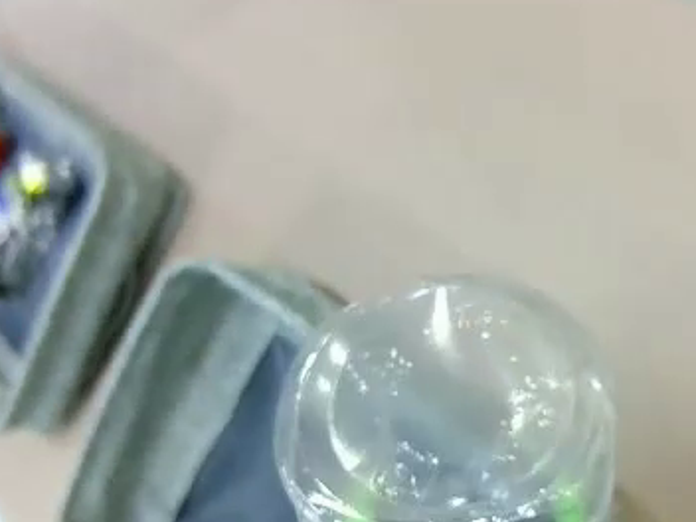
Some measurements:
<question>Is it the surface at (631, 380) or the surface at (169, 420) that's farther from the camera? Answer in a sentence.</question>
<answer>Ranking the surface at (631, 380) and the surface at (169, 420) by depth, the farther comes out as the surface at (169, 420).</answer>
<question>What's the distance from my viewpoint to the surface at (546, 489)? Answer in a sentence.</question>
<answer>By my estimate, the surface at (546, 489) is 93 mm from the camera.</answer>
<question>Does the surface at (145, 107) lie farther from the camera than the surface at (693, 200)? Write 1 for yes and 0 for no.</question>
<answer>1</answer>
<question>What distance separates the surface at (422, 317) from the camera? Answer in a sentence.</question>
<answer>The camera sees the surface at (422, 317) at a depth of 112 mm.</answer>
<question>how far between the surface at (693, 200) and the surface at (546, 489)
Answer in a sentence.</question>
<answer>As the crow flies, the surface at (693, 200) to the surface at (546, 489) is 329 mm.</answer>
